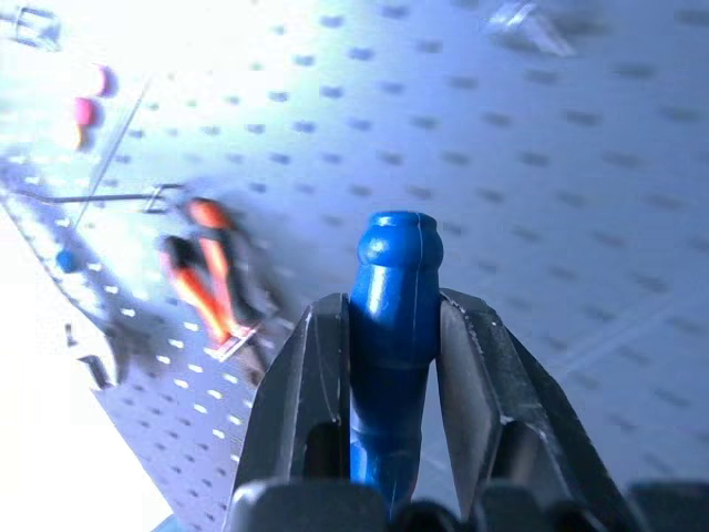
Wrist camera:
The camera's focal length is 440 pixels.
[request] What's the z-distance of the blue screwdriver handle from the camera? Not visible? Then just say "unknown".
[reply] 9.4 centimeters
